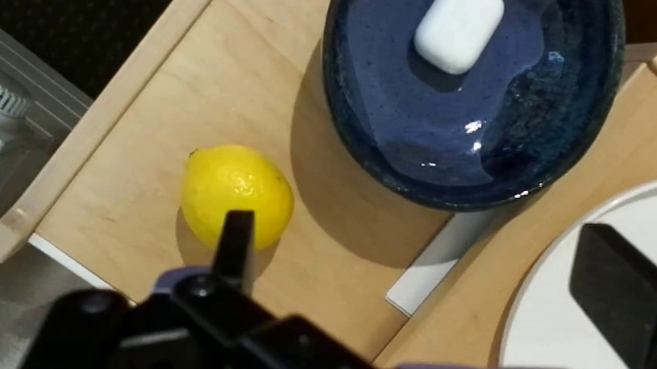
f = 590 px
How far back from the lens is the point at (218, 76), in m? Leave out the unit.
0.398

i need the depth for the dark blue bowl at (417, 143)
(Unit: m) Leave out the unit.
0.395

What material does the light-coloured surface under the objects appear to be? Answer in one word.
Wood

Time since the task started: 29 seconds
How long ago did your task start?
29 seconds ago

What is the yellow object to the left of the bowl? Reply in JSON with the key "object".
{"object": "lemon"}

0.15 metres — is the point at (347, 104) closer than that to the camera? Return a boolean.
false

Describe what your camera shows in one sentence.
A yellow lemon and a glossy dark blue bowl holding a small white object sit on a light wooden surface, with part of a white round object at the right and my black gripper at the bottom.

